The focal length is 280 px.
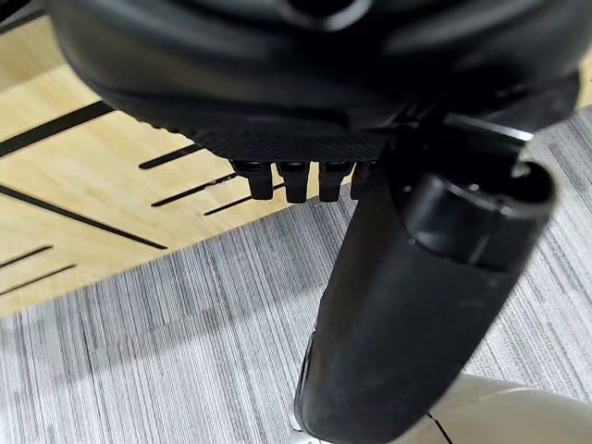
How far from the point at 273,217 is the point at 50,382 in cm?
66.6

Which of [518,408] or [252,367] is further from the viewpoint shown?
[252,367]

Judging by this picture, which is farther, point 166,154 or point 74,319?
point 74,319

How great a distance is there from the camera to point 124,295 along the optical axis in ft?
2.314

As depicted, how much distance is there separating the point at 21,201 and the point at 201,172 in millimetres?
204

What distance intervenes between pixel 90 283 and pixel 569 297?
1103mm

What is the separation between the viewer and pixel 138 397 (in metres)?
0.649

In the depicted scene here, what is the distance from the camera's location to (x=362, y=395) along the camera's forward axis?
79mm

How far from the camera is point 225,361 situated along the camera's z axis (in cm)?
65.5

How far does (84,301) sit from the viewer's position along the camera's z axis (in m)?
0.707

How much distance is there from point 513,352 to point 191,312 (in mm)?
734

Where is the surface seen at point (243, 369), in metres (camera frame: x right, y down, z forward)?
(-0.158, 0.311, 0.648)

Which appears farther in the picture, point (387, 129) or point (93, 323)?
point (93, 323)

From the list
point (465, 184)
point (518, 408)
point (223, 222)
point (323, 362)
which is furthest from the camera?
point (223, 222)

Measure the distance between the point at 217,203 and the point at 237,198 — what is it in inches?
1.46

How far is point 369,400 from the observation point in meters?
0.078

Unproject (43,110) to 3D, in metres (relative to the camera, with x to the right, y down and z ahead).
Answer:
(-0.224, -0.102, 0.230)

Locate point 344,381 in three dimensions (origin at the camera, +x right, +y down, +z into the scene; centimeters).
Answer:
(0.9, 4.2, 8.0)

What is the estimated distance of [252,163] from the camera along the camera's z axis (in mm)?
121

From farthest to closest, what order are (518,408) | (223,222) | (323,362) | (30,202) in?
(223,222)
(30,202)
(518,408)
(323,362)

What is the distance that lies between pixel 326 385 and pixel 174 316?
27.92 inches

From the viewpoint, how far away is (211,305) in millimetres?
687

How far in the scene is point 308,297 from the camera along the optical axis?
67.5 centimetres
